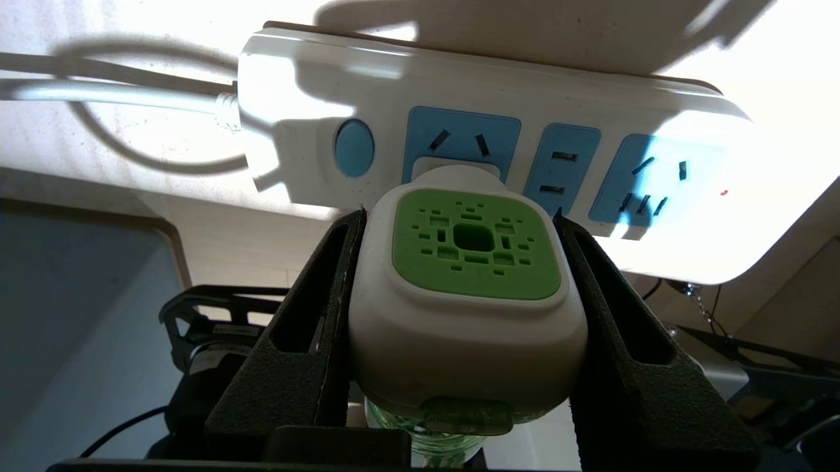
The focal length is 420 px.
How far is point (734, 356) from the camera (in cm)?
41.9
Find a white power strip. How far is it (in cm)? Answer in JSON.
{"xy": [625, 149], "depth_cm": 13.9}
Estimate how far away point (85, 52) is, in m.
0.142
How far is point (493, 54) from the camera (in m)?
0.142
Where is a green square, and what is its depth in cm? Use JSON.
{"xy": [474, 250], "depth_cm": 9.4}
